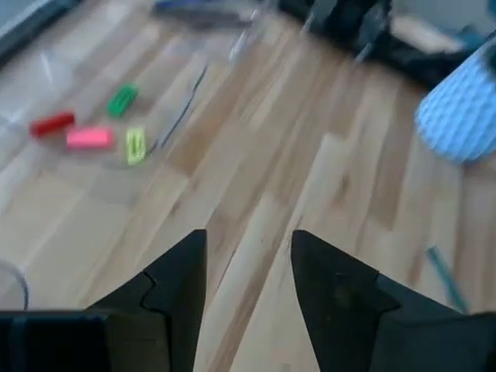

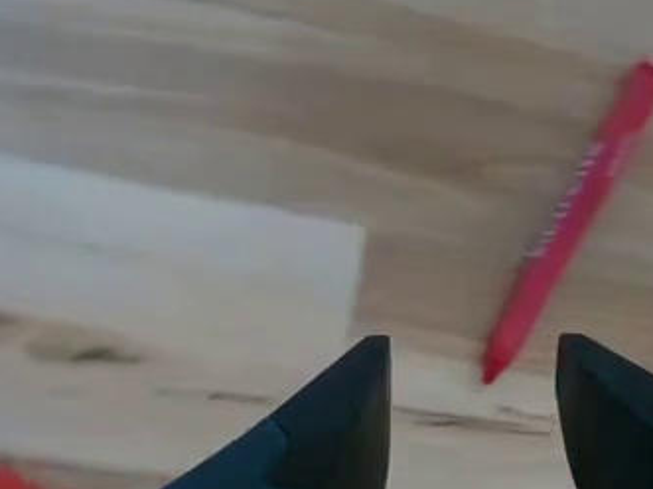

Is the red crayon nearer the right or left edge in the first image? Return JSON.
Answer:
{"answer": "left"}
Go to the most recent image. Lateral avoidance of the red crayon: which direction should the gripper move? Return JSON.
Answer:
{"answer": "left"}
